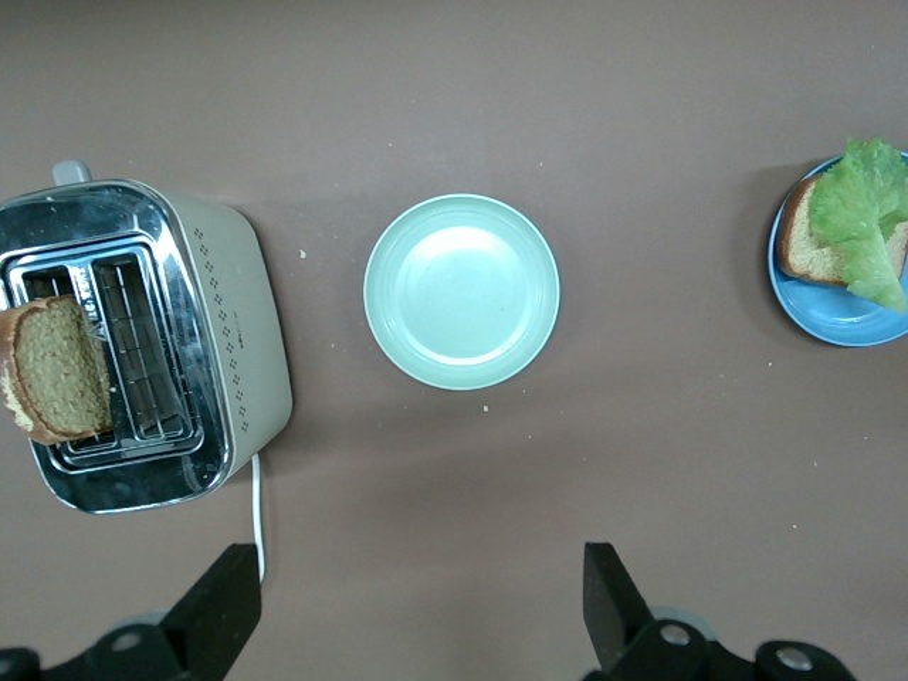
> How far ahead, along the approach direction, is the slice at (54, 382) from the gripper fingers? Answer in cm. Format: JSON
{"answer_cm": 22.5}
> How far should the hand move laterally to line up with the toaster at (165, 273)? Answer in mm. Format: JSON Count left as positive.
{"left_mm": 204}
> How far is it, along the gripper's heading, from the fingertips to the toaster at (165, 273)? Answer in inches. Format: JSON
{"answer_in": 9.6}
